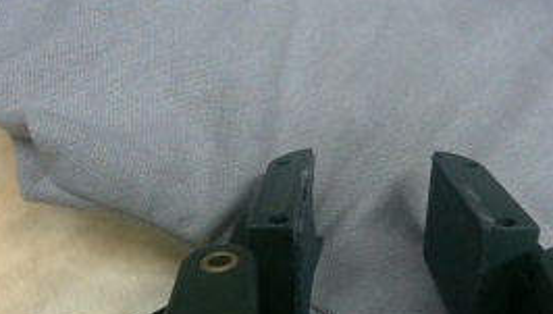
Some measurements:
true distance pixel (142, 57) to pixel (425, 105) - 3.0 inches
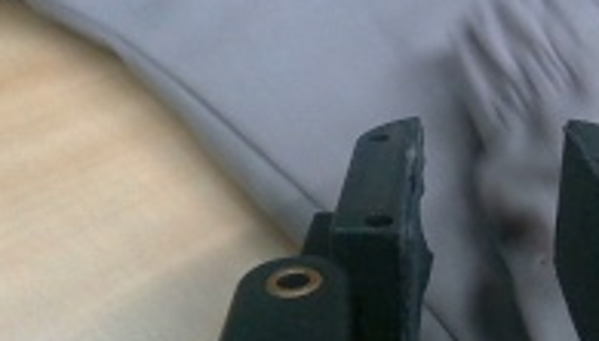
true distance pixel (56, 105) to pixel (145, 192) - 1.3 inches
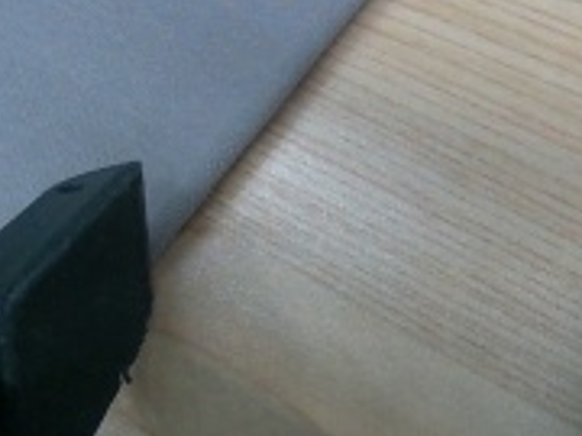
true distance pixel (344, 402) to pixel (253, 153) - 1.7 inches
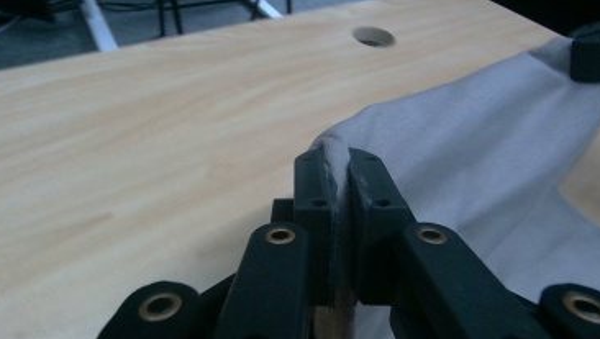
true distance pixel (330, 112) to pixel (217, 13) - 64.0 inches
